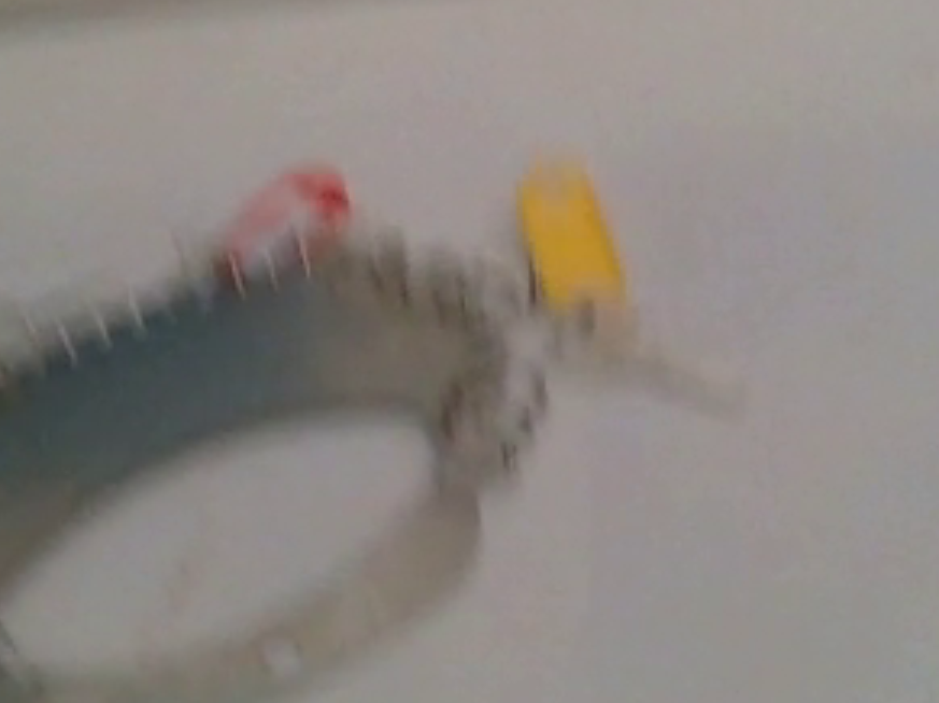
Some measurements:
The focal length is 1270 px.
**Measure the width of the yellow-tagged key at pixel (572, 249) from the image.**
Probably around 2.3 centimetres.

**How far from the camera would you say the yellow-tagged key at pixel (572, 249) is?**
About 34.1 centimetres.

